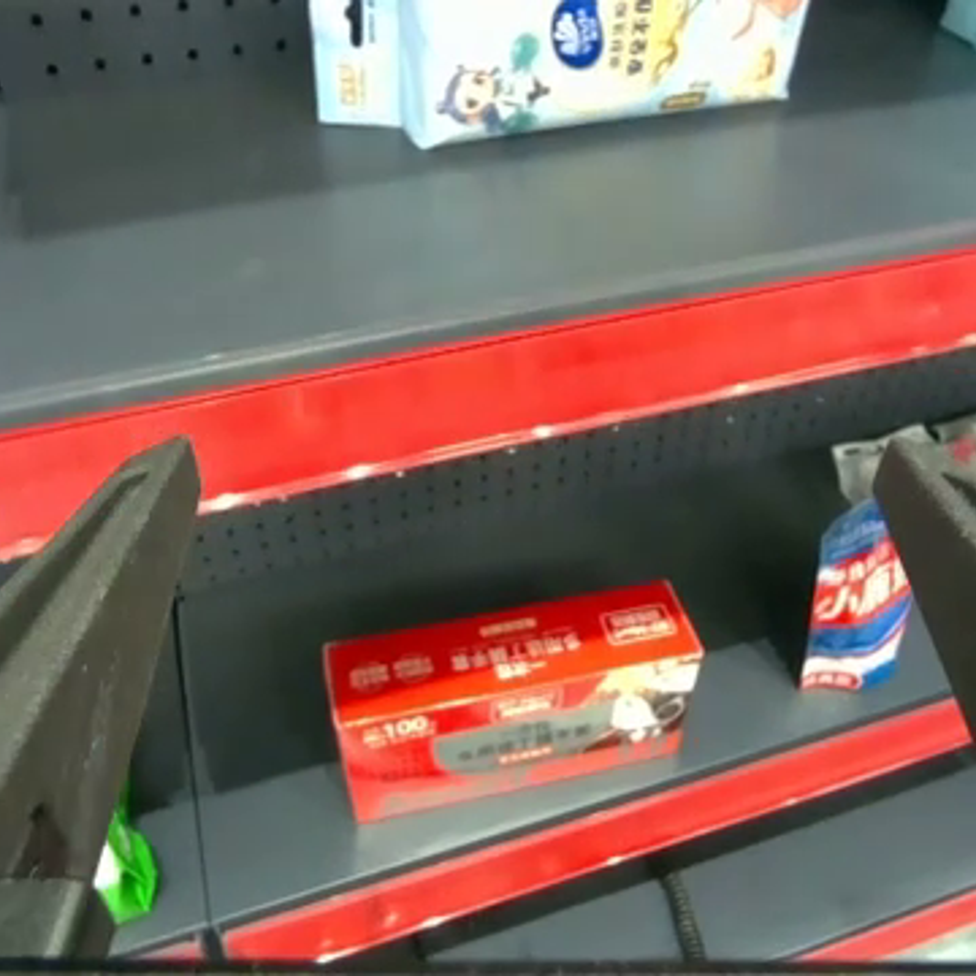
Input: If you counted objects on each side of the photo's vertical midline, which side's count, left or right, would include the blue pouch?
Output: right
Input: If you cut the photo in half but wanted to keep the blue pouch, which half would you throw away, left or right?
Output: left
